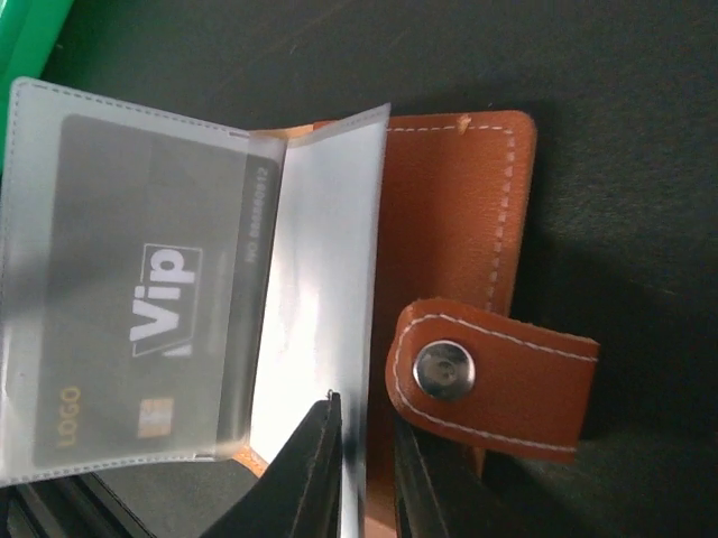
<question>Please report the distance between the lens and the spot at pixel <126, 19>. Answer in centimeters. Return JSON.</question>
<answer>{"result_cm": 21}</answer>
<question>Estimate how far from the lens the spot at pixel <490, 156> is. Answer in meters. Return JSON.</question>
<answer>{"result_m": 0.08}</answer>
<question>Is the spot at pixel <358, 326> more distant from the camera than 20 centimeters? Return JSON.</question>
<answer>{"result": false}</answer>
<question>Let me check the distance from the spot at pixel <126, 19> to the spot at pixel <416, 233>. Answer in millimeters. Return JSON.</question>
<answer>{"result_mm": 204}</answer>
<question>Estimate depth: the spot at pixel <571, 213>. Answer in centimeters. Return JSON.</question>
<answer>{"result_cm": 8}</answer>
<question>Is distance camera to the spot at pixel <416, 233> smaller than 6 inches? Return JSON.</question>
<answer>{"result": true}</answer>
